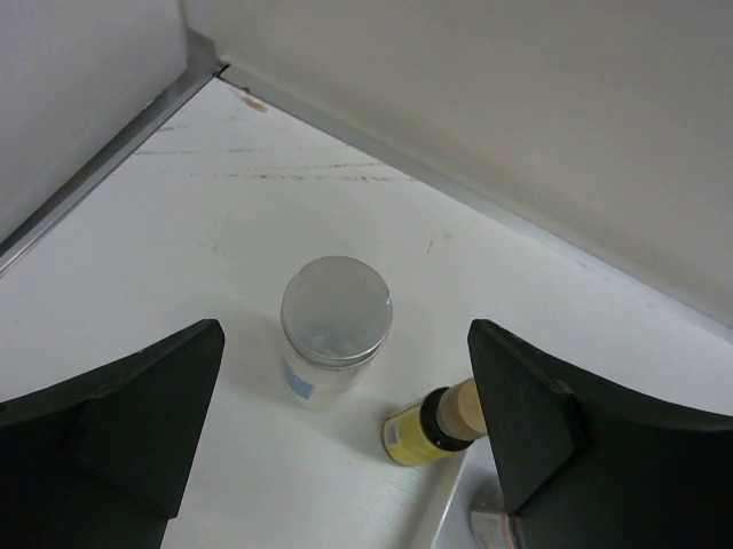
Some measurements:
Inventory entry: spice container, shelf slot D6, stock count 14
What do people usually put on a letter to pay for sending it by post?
A postage stamp
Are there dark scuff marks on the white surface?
Yes, a few dark streaks run across the white surface near the back corner.
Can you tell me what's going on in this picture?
Two dark gripper fingers reach over a white surface holding a container with a silvery lid and a smaller one with a yellow label and a tan top, with part of another item near the right finger.
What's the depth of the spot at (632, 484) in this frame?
around 6 centimetres
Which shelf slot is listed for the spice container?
The spice container is listed in shelf slot D6.
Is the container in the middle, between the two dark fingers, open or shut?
Shut, with its lid on
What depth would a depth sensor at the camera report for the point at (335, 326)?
around 22 centimetres
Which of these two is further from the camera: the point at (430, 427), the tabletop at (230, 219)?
the tabletop
